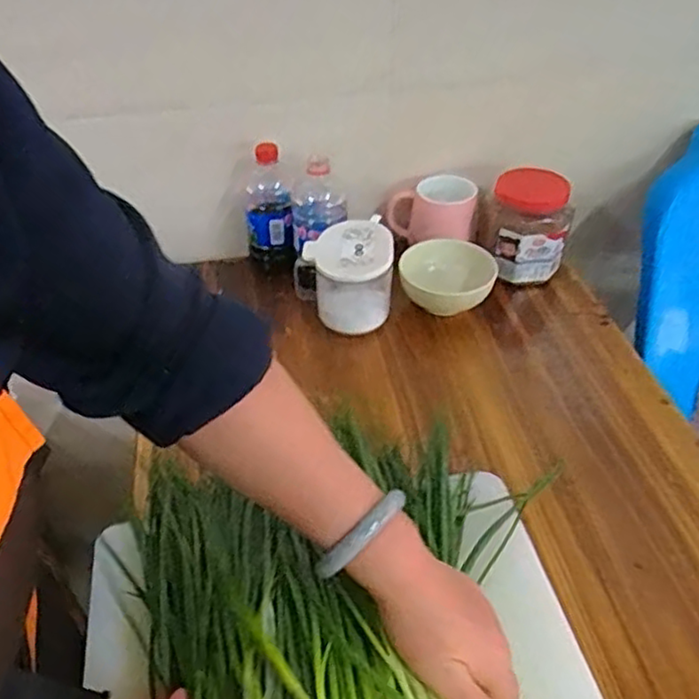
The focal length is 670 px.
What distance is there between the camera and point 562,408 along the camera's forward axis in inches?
28.67

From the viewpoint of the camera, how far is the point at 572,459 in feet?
2.195

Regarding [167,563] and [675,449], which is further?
[675,449]

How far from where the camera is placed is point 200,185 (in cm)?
92.4

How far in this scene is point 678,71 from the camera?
865mm

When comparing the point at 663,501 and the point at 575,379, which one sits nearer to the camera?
the point at 663,501

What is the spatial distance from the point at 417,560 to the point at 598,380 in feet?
1.442

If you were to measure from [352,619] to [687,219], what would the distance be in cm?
84.1

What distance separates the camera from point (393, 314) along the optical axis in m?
0.843

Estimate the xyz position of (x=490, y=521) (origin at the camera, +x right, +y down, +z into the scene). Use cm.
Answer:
(12.4, 15.3, 59.2)

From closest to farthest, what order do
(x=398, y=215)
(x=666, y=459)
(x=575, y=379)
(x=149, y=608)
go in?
(x=149, y=608) < (x=666, y=459) < (x=575, y=379) < (x=398, y=215)

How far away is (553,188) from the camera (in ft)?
2.852

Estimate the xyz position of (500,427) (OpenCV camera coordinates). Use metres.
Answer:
(0.157, 0.082, 0.706)

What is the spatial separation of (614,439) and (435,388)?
190mm

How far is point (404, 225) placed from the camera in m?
0.964

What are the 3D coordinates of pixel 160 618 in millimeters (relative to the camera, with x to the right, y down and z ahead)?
(-142, 202, 480)

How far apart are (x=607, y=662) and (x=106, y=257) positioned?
477 mm

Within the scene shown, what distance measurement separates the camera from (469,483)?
2.021 feet

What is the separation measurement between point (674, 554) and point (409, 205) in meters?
0.548

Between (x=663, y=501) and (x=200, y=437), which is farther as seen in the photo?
(x=663, y=501)

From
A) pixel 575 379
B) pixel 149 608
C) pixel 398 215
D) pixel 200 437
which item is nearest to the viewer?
pixel 200 437

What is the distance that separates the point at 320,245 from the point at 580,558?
0.454 m

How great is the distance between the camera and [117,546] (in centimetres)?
53.1
